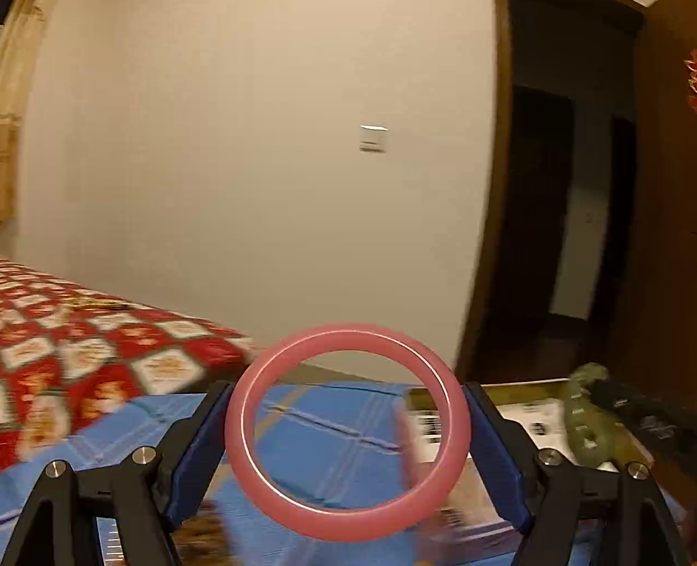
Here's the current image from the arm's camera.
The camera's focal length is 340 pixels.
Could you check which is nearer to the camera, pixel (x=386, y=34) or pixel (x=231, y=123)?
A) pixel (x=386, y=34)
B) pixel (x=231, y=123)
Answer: A) pixel (x=386, y=34)
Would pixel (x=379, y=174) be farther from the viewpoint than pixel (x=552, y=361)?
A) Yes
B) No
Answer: B) No
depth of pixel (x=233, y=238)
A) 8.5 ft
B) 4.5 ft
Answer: B) 4.5 ft
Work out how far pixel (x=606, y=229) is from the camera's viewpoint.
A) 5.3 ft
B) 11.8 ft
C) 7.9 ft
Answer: C) 7.9 ft
